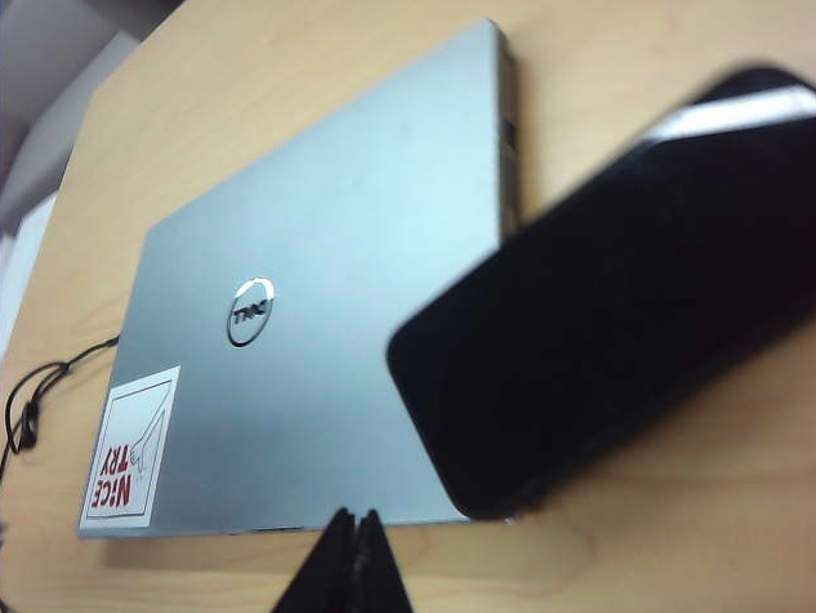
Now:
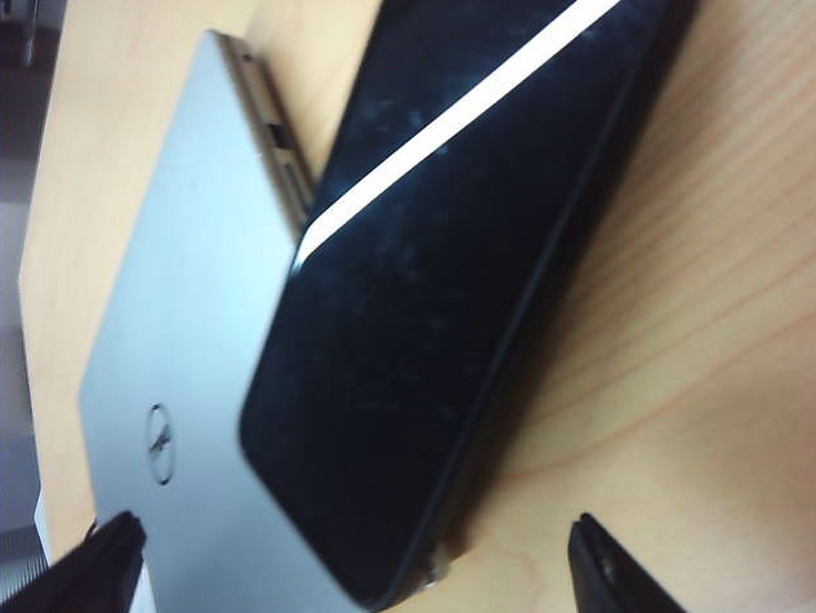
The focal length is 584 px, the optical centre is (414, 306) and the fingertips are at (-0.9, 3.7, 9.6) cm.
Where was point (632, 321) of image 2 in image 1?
[772, 410]
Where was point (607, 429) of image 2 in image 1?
[713, 474]
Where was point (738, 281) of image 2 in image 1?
out of view
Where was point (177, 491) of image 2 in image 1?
[254, 356]
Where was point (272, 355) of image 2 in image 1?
[451, 300]
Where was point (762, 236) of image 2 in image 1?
out of view
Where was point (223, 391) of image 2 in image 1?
[355, 302]
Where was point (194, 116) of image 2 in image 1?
[436, 75]
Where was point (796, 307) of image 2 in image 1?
out of view
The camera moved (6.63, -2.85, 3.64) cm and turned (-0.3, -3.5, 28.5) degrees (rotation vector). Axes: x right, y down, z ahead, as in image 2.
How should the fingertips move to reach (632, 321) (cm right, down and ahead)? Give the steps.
Match in image 1: (772, 410)
Lens distortion: small
Without the rotation = (772, 410) rotated by (0.3, 3.5, -28.5) degrees = (828, 211)
Parallax in x = 828 - 632 = 196 px
Pixels from centre = 828 - 414 = 414 px
Depth = (focal length * move right - pixels from centre * move ahead) / parallax = (584 * 6.63 - 414 * 3.64) / 196 = (3871.92 - 1506.96) / 196 = 2364.96 / 196 = 12.1 cm
Right of the camera = (x - centre x) * depth / focal length = (632 - 414) * 12.1 / 584 = 4.5 cm
Down from the camera = (y - centre y) * depth / focal length = (321 - 306) * 12.1 / 584 = 0.3 cm
Offset = (right, down, depth) - fingertips = (4.5, 0.3, 12.1) - (-0.9, 3.7, 9.6) = (5.4, -3.4, 2.5) cm
Is that point where the fingertips would close? no
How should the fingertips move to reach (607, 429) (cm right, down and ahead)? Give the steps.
Match in image 1: (713, 474)
Lens distortion: small
Without the rotation = (713, 474) rotated by (0.3, 3.5, -28.5) degrees = (804, 299)
Parallax in x = 804 - 607 = 197 px
Pixels from centre = 804 - 414 = 390 px
Depth = (focal length * move right - pixels from centre * move ahead) / parallax = (584 * 6.63 - 390 * 3.64) / 197 = (3871.92 - 1419.6) / 197 = 2452.32 / 197 = 12.4 cm
Right of the camera = (x - centre x) * depth / focal length = (607 - 414) * 12.4 / 584 = 4.1 cm
Down from the camera = (y - centre y) * depth / focal length = (429 - 306) * 12.4 / 584 = 2.6 cm
Offset = (right, down, depth) - fingertips = (4.1, 2.6, 12.4) - (-0.9, 3.7, 9.6) = (5.0, -1.1, 2.8) cm
Is that point where the fingertips would close? no
